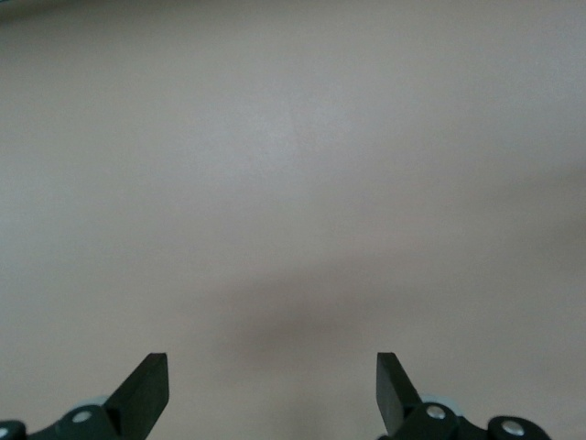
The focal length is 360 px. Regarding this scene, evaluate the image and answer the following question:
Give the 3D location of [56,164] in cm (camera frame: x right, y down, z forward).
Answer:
(-39.9, -9.9, 58.6)

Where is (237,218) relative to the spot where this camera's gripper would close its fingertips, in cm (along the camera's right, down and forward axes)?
(-8.7, -7.1, 43.3)

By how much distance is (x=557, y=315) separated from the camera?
617mm

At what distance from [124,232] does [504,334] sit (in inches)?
26.88

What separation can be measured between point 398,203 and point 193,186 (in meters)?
0.344

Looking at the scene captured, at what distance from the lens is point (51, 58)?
56.8 centimetres

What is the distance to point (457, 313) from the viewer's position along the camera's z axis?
0.616 m

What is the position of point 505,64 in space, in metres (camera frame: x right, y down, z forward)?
(0.343, -0.260, 0.574)

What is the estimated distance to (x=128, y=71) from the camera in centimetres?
57.1

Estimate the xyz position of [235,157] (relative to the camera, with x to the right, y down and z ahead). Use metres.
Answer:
(-0.099, -0.110, 0.587)

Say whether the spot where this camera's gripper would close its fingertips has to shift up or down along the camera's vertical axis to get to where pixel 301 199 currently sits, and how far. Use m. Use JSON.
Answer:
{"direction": "up", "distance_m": 0.103}

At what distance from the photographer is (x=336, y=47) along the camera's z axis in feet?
1.868

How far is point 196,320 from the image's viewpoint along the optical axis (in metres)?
0.615

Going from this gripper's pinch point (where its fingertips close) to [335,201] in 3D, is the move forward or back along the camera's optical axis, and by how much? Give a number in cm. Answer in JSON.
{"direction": "forward", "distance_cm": 43.1}

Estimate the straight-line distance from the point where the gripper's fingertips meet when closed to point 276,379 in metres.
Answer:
0.509

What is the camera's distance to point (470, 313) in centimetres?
61.6

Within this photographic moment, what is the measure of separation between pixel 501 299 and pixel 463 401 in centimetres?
19.6

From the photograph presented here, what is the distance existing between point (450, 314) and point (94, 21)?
30.10 inches

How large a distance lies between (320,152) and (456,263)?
0.987 feet

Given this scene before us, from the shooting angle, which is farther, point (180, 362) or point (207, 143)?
point (180, 362)

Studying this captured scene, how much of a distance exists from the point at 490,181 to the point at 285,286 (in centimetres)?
39.0

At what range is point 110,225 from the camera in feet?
1.961

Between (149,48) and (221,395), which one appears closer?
(149,48)

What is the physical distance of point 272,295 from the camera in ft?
2.007
